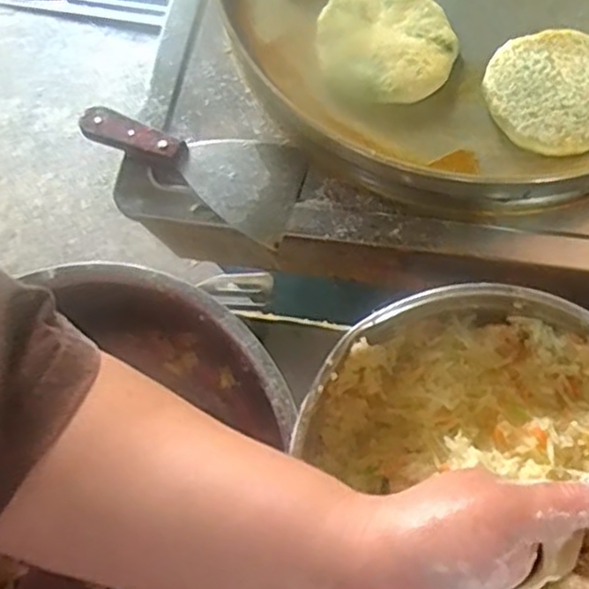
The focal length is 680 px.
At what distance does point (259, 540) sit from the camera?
0.281 m

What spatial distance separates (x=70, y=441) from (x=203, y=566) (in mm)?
75

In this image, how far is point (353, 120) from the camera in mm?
581

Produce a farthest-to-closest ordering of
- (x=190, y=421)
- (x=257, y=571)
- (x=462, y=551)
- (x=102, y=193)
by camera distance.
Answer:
1. (x=102, y=193)
2. (x=190, y=421)
3. (x=257, y=571)
4. (x=462, y=551)

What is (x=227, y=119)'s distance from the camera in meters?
0.638

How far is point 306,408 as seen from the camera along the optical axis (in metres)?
0.363

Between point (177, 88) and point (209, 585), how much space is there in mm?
486

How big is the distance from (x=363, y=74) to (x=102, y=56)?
104.6cm

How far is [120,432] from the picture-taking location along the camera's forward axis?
309mm

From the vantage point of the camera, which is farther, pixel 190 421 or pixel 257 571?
pixel 190 421

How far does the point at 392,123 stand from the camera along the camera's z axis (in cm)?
57.4

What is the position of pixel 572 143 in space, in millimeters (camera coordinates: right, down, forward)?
(227, -123, 523)

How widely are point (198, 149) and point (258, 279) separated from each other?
0.169m

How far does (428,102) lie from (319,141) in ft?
0.353

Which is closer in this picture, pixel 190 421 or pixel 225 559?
pixel 225 559

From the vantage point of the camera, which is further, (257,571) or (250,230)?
(250,230)

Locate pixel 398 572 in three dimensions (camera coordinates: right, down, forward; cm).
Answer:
(3.9, 10.1, 26.0)

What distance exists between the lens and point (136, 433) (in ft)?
1.014

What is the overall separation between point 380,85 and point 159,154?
206 mm

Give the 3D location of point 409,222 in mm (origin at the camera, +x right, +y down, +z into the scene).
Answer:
(100, -63, 581)

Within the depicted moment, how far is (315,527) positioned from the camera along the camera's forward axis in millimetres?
279

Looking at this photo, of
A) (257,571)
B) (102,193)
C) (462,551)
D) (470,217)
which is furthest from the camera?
(102,193)

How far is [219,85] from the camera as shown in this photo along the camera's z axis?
0.653 meters
